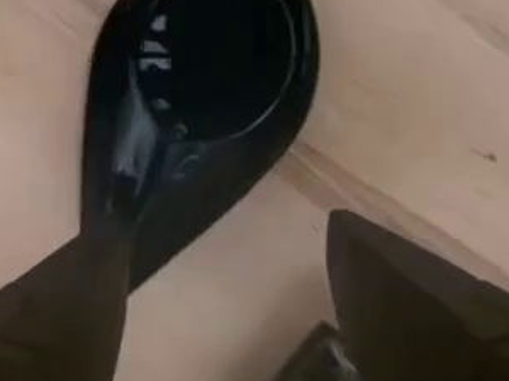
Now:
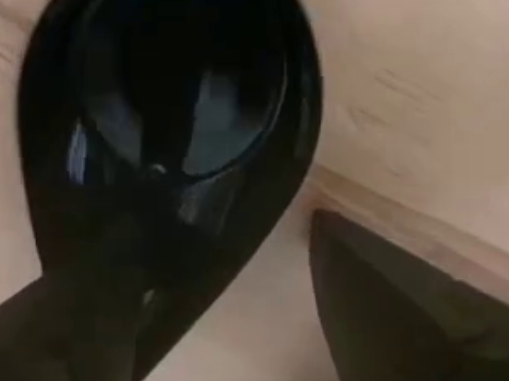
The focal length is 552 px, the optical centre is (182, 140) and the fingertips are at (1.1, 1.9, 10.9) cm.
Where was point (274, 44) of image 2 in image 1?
[287, 43]
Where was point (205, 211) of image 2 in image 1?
[211, 164]
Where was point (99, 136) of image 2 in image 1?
[144, 98]
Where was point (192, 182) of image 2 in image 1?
[206, 140]
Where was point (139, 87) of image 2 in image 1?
[181, 64]
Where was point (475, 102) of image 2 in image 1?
[429, 108]
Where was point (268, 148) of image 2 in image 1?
[267, 122]
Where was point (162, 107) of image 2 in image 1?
[193, 81]
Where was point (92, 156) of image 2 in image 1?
[136, 113]
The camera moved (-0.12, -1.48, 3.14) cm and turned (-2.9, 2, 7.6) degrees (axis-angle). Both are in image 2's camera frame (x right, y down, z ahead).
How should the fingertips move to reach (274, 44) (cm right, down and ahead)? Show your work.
In image 1: (287, 43)
Lens distortion: small
With the camera's turn undone = (287, 43) rotated by (2.9, -2, -7.6) degrees = (253, 3)
Parallax in y = 3 − 44 = -41 px
Pixels from centre = 3 − 140 = -137 px
Depth = (focal length × move down − pixels from centre × move ahead) / parallax = (552 × (-1.48) − (-137) × 3.14) / (-41) = (-816.96 − (-430.18)) / (-41) = -386.78 / (-41) = 9.4 cm
Right of the camera = (x − centre x) × depth / focal length = (274 − 182) × 9.4 / 552 = 1.6 cm
Down from the camera = (y − centre y) × depth / focal length = (44 − 140) × 9.4 / 552 = -1.6 cm
Offset = (right, down, depth) − fingertips = (1.6, -1.6, 9.4) − (1.1, 1.9, 10.9) = (0.5, -3.5, -1.5) cm
Between the fingers? no
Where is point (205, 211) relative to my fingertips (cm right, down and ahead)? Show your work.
In image 1: (211, 164)
Lens distortion: small
With the camera's turn undone = (211, 164) rotated by (2.9, -2, -7.6) degrees = (193, 133)
Parallax in y = 133 − 211 = -78 px
Pixels from centre = 133 − 140 = -7 px
Depth = (focal length × move down − pixels from centre × move ahead) / parallax = (552 × (-1.48) − (-7) × 3.14) / (-78) = (-816.96 − (-21.98)) / (-78) = -794.98 / (-78) = 10.2 cm
Right of the camera = (x − centre x) × depth / focal length = (205 − 182) × 10.2 / 552 = 0.4 cm
Down from the camera = (y − centre y) × depth / focal length = (211 − 140) × 10.2 / 552 = 1.3 cm
Offset = (right, down, depth) − fingertips = (0.4, 1.3, 10.2) − (1.1, 1.9, 10.9) = (-0.7, -0.6, -0.7) cm
Between the fingers? yes
